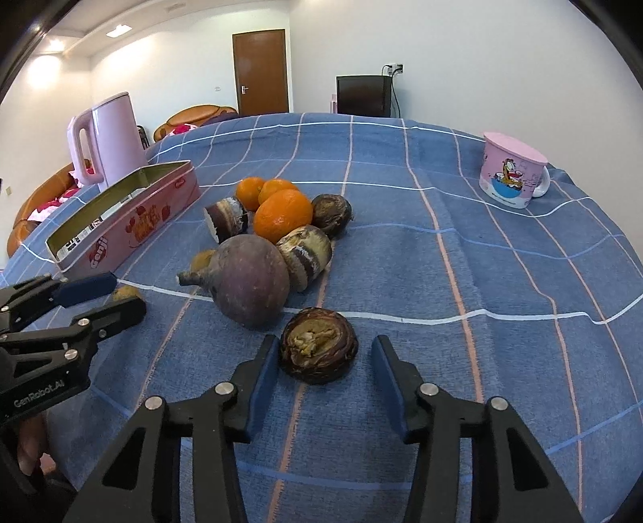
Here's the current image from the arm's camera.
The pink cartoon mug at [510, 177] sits 23 cm from the camera.
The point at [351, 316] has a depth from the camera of 14 cm.
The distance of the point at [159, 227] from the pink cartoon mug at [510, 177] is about 43 cm.
